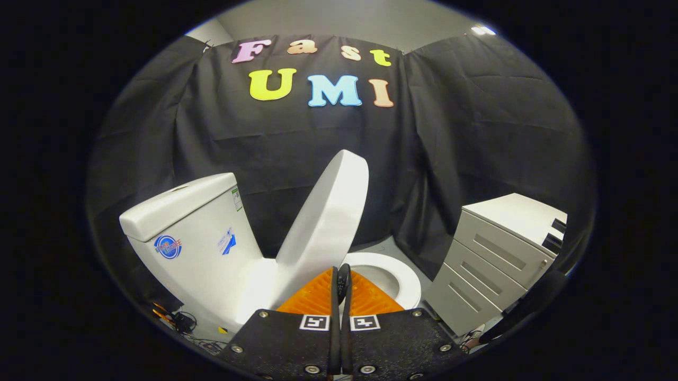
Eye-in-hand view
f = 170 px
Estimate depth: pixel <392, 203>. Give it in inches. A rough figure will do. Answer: Approximately 52 inches
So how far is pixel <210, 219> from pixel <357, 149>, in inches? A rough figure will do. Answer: Approximately 40 inches
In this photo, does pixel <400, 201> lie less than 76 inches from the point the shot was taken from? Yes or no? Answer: Yes
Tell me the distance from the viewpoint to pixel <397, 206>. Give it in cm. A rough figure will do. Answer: Approximately 133 centimeters
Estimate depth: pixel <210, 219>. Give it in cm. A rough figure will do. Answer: Approximately 28 centimeters
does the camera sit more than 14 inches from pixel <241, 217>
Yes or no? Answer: Yes
